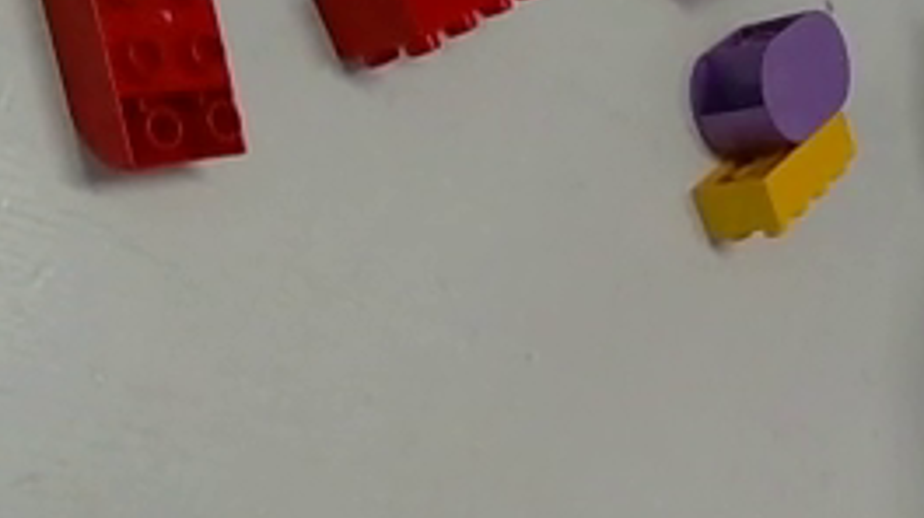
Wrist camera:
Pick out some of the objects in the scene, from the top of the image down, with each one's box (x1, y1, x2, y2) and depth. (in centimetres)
purple cylinder block: [690, 10, 850, 161], 47.8 cm
yellow toy brick: [693, 112, 858, 242], 48.0 cm

